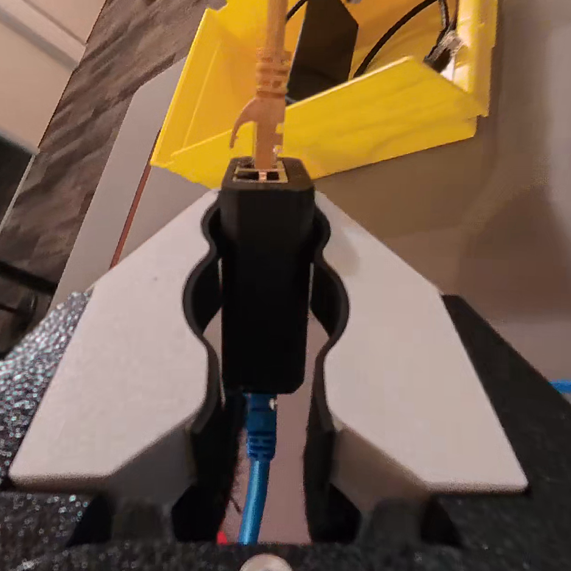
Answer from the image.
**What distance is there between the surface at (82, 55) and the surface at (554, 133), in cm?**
About 495.0 centimetres

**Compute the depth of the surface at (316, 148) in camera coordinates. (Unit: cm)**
About 40.0 centimetres

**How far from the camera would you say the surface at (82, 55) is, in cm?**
About 430.0 centimetres

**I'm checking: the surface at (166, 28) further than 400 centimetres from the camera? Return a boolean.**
False

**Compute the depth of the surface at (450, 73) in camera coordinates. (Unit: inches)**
About 13.2 inches

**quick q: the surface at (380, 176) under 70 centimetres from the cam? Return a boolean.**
True

